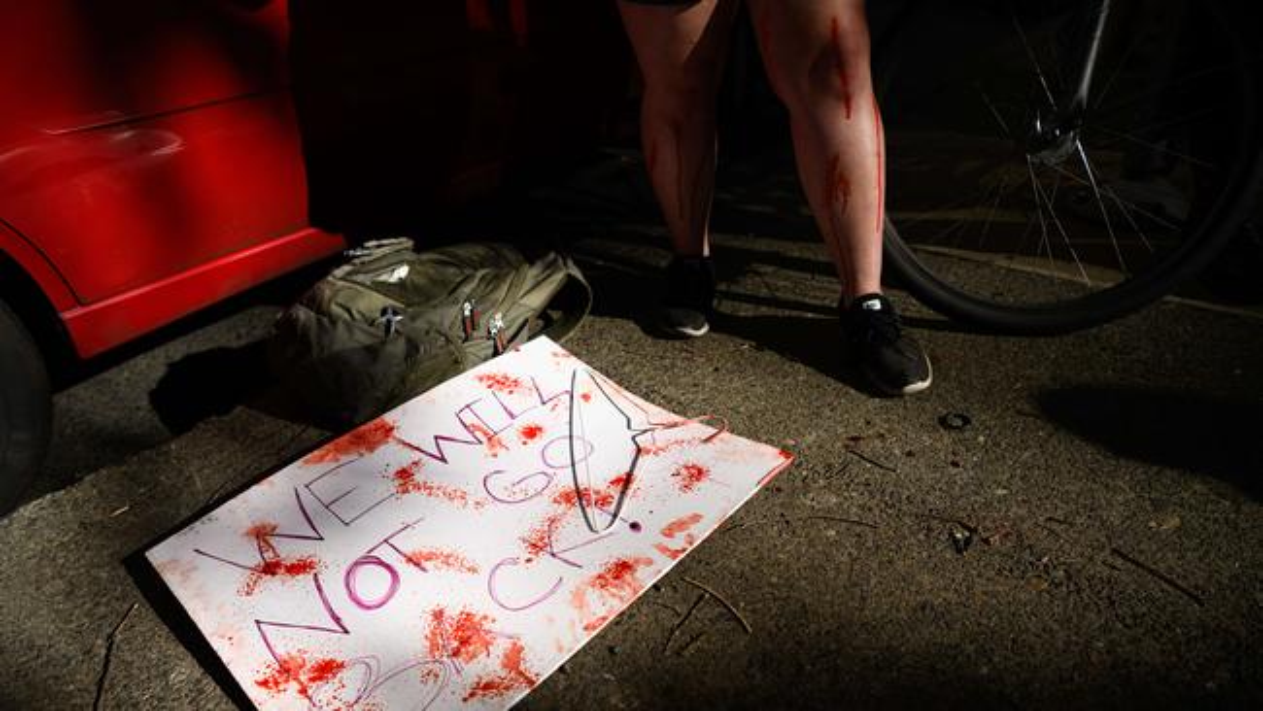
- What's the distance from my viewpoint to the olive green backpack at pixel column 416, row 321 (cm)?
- 151.5 centimeters
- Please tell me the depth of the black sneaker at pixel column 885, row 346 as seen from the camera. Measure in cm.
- 154.3 centimeters
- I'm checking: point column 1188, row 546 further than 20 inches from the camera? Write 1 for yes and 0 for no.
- 1
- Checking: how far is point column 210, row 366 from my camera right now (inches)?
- 67.5 inches
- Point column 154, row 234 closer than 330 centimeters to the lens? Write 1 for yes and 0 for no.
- 1
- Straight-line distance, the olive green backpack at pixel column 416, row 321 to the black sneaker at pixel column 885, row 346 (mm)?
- 689 millimeters
